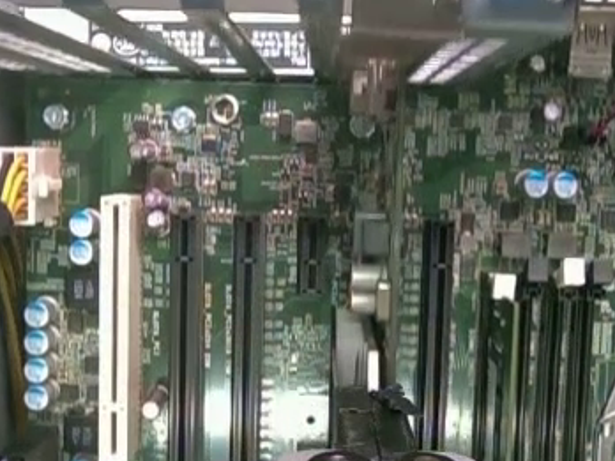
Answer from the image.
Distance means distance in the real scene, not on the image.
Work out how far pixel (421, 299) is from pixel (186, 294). approx 8 centimetres
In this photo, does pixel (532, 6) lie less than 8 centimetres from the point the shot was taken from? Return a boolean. false
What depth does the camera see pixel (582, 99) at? Its depth is about 22 centimetres.
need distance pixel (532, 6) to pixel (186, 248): Roughly 15 centimetres in a straight line.
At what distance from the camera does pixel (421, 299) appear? I'd say 23 centimetres.
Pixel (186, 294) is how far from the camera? Depth: 23 centimetres.
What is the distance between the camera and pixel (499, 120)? Maybe 22 centimetres.
